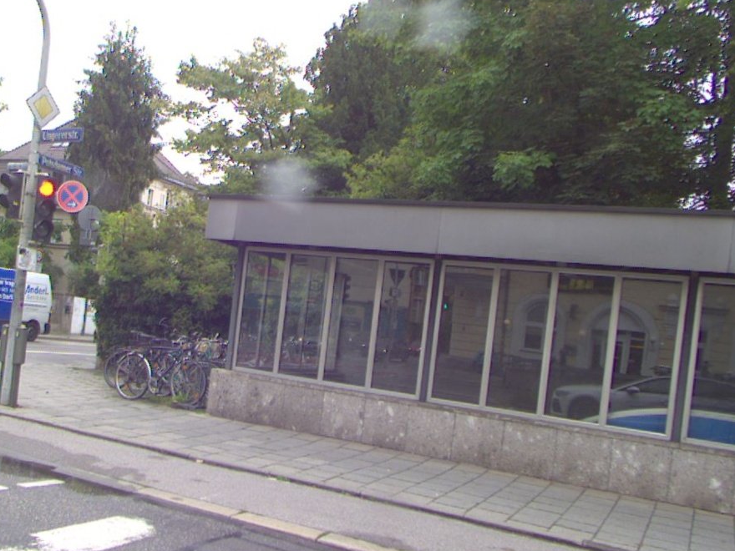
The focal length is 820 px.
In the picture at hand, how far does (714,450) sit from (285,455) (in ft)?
14.9

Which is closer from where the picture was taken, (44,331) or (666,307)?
(666,307)

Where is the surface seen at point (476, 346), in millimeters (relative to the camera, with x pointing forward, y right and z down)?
(14489, 1789, 1174)

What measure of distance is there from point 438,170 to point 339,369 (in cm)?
447

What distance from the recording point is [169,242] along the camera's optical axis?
17.7 metres

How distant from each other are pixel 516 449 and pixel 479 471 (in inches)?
21.2

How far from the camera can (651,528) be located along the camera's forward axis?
8.13m

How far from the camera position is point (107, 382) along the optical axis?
582 inches

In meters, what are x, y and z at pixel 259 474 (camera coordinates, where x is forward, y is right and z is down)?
(8.25, -1.11, 1.96)

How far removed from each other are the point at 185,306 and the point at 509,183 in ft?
24.8

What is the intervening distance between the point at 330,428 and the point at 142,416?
259 centimetres

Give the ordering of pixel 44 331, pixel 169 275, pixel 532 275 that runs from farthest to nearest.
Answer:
pixel 44 331
pixel 169 275
pixel 532 275

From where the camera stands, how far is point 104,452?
8.29 meters

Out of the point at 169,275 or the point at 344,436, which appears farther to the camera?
the point at 169,275

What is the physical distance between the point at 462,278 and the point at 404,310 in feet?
4.21

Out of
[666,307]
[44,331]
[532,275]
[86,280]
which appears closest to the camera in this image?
[532,275]

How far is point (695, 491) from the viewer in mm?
9399

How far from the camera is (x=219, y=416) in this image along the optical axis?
1160 centimetres

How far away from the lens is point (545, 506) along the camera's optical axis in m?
8.46

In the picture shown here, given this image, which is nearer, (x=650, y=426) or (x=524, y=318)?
(x=650, y=426)

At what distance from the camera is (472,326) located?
14.5 metres

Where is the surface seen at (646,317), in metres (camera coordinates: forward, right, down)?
(13.60, 4.20, 0.65)

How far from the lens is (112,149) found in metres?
45.9
